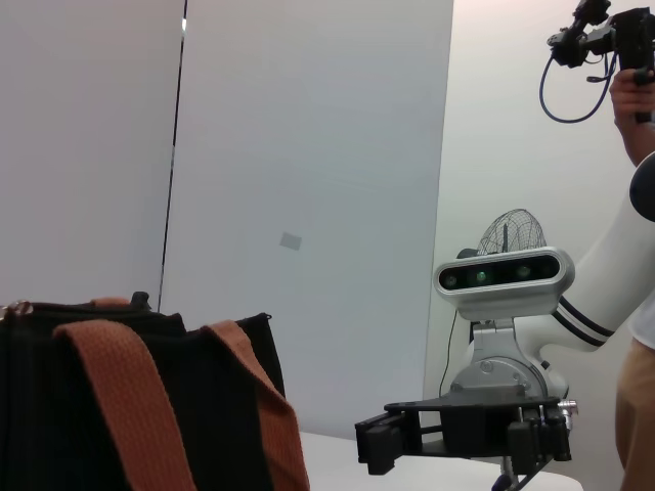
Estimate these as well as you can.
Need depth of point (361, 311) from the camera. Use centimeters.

Maybe 87.9cm.

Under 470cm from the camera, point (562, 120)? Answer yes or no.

Yes.

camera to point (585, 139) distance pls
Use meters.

Close to 2.490m.

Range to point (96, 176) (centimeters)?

About 78.1cm from the camera.

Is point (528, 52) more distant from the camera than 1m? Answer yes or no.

Yes.

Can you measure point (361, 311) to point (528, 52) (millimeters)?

I get 2033mm.

